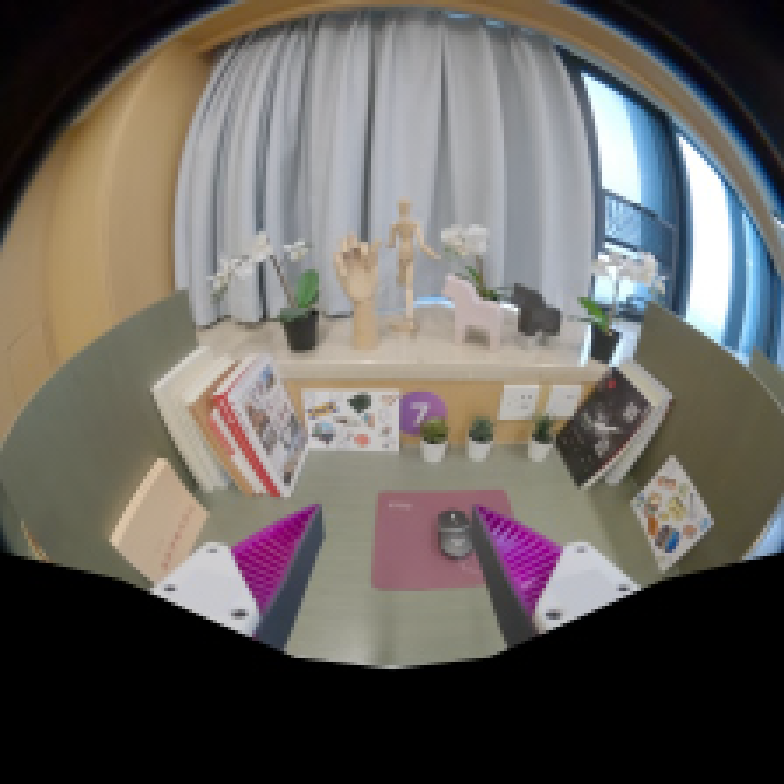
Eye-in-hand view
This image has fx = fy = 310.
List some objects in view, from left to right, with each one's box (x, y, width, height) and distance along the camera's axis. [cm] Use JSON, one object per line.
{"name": "book", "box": [108, 458, 98, 126], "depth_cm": 38.6}
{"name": "book", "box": [150, 346, 81, 148], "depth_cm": 52.5}
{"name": "book", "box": [182, 357, 80, 140], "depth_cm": 45.9}
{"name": "book", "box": [214, 354, 94, 143], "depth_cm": 51.9}
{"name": "sticker sheet", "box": [301, 388, 98, 64], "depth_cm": 67.0}
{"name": "wooden hand model", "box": [332, 234, 50, 116], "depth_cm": 57.3}
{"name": "maroon mouse pad", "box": [371, 490, 143, 102], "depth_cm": 48.5}
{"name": "wooden mannequin figure", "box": [388, 200, 53, 132], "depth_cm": 62.8}
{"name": "purple round sign", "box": [399, 392, 49, 46], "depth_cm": 66.3}
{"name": "small potted plant", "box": [420, 416, 28, 46], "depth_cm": 63.9}
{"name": "gray computer mouse", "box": [438, 511, 34, 49], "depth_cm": 47.7}
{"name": "pink horse figurine", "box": [441, 276, 63, 74], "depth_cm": 63.7}
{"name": "white potted orchid", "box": [441, 224, 63, 77], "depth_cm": 62.5}
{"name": "small potted plant", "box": [469, 416, 25, 46], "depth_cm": 63.8}
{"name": "black horse figurine", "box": [511, 284, 49, 52], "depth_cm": 61.4}
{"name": "small potted plant", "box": [528, 413, 25, 49], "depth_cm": 64.9}
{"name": "book", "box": [556, 368, 98, 122], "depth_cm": 56.3}
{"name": "white potted orchid", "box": [578, 252, 87, 112], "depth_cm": 51.5}

